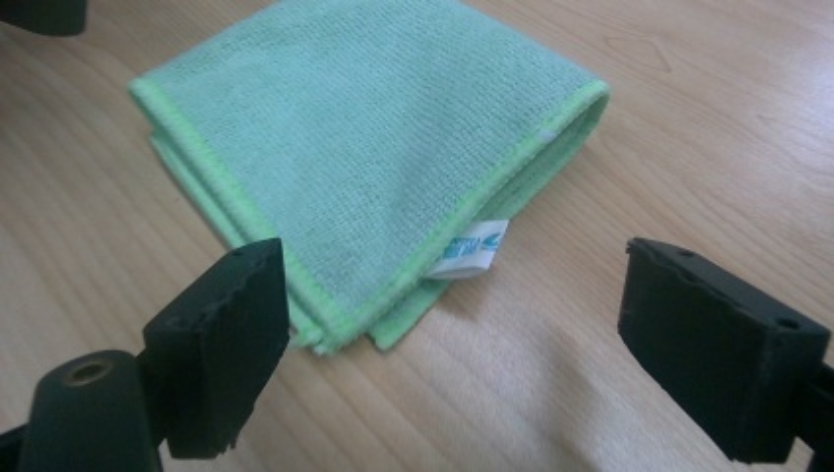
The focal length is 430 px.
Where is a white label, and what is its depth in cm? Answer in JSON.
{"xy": [475, 246], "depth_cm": 12.4}
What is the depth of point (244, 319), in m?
0.075
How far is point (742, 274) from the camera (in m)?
0.134
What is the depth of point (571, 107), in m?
0.129
